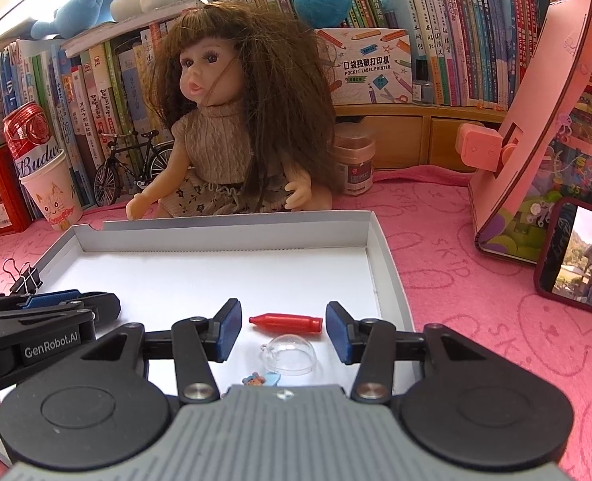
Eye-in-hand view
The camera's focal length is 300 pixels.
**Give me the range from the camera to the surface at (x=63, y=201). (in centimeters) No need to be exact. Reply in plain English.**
From the viewpoint of this photo, the surface at (x=63, y=201) is 31 centimeters away.

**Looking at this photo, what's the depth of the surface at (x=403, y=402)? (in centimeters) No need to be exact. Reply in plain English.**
The surface at (x=403, y=402) appears at a camera distance of 5 centimeters.

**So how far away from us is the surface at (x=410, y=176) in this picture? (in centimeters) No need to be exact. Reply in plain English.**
The estimated depth of the surface at (x=410, y=176) from the camera is 35 centimeters.

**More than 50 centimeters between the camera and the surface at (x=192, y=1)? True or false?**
false

